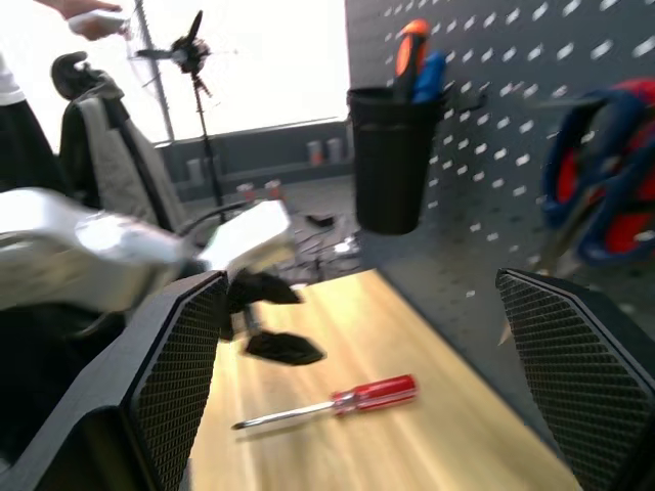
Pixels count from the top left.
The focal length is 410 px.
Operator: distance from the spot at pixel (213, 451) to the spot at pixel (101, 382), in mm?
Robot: Approximately 349 millimetres
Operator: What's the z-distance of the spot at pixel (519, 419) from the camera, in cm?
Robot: Approximately 35.9 centimetres
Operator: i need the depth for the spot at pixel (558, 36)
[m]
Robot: Approximately 0.236 metres
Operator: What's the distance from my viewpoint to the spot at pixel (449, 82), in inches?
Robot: Approximately 13.6 inches
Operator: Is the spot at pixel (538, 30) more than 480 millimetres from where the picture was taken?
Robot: No
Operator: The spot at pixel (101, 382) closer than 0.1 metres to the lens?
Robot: Yes
